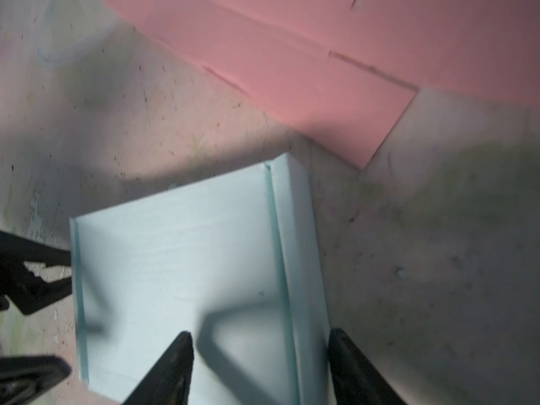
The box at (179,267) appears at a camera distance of 10.3 centimetres.
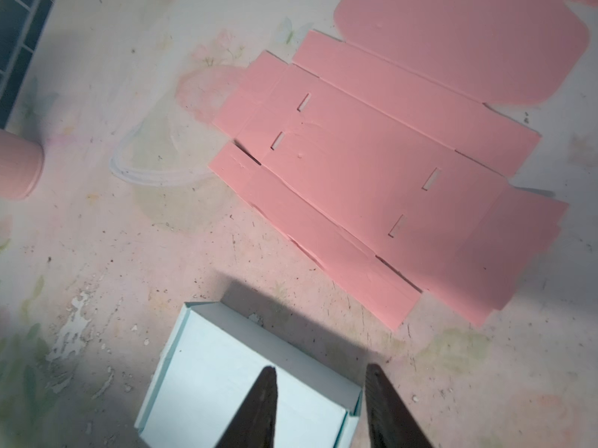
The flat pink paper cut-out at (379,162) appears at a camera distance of 22.2 centimetres.
